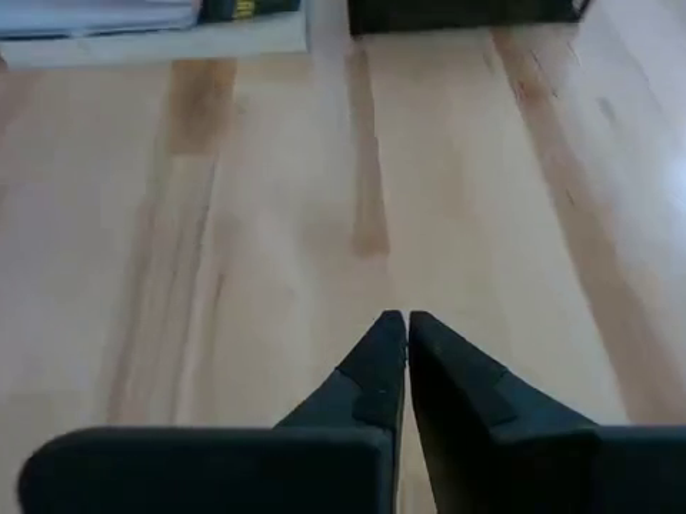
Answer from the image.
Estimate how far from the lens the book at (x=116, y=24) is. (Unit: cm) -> 32.3 cm.
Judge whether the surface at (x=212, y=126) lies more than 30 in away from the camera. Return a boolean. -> False
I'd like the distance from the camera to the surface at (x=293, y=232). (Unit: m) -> 0.253 m.
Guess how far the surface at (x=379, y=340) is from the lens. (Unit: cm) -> 8.7 cm.
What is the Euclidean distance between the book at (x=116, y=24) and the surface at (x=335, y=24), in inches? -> 5.9 in.
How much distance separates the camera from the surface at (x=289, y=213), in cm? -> 26.0 cm.
